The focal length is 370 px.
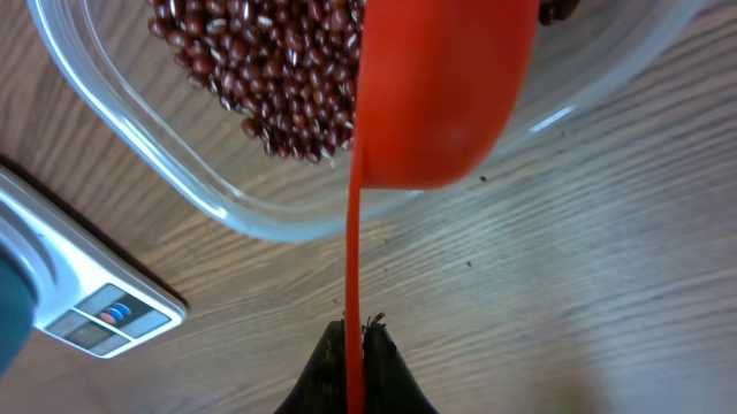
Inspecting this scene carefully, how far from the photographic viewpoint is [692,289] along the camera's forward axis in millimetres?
194

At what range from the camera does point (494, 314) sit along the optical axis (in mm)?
236

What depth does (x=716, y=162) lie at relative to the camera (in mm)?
157

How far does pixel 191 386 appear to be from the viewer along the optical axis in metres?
0.392

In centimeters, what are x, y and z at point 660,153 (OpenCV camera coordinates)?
(12.8, -2.2, 16.0)

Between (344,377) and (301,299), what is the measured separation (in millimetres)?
212

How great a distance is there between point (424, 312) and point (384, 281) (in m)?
0.037

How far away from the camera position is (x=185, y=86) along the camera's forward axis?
0.627ft

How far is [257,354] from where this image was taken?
1.070ft

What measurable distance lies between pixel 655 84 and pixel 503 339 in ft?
0.566

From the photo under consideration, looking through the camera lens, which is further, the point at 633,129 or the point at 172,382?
the point at 172,382

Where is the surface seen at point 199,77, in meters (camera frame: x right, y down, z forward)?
(-0.062, -0.048, 0.139)

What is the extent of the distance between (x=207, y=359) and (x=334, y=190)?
24.8cm

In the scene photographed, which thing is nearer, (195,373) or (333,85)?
(333,85)

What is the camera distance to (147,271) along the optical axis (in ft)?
0.953

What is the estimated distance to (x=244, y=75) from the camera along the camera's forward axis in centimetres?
14.1

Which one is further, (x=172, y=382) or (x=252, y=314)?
(x=172, y=382)
